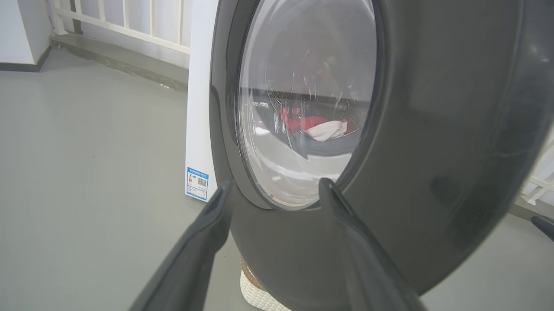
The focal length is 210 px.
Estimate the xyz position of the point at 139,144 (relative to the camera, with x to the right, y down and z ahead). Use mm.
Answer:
(-529, -23, 817)

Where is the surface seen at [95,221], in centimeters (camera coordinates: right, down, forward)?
(-46.9, 18.5, 53.5)

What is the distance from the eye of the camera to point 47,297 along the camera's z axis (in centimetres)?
38.0

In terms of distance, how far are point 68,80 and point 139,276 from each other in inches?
46.19

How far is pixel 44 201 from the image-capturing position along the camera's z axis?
533 mm

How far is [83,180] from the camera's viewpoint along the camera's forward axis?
62.2cm

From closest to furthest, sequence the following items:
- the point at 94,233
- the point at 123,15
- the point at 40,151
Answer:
the point at 94,233 → the point at 40,151 → the point at 123,15

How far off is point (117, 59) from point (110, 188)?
88.4cm

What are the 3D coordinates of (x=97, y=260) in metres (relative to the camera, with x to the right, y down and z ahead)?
(-0.404, 0.250, 0.464)

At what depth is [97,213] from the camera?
0.553 meters

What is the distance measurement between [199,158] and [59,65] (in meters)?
1.321

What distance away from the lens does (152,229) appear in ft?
1.859

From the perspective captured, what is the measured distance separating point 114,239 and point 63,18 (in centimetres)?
147.1

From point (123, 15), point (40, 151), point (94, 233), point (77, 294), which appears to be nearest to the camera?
point (77, 294)

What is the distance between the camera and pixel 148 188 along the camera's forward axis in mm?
670

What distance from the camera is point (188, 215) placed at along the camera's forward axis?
0.630m

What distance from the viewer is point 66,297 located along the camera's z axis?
15.43 inches

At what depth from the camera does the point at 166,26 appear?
43.27 inches

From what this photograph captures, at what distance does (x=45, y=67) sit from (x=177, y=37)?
0.770 meters

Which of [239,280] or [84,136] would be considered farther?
[84,136]

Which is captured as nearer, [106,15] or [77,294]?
[77,294]

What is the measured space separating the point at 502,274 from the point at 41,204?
1513 millimetres

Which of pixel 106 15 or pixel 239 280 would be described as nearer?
pixel 239 280
